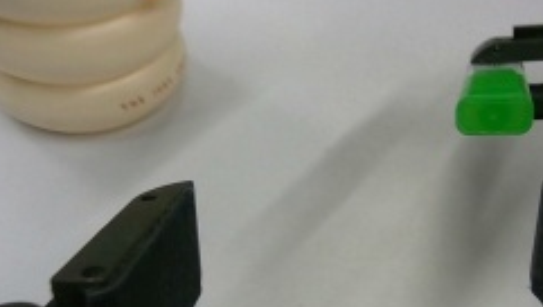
depth of the surface at (397, 213)
I need it in cm. Reply in plain English.
Answer: 24.5 cm.
Where in the image can you see the green cap?
Answer: (494, 102)
distance from camera to the surface at (494, 91) in cm? Reply in plain English.
Answer: Maybe 16.7 cm.
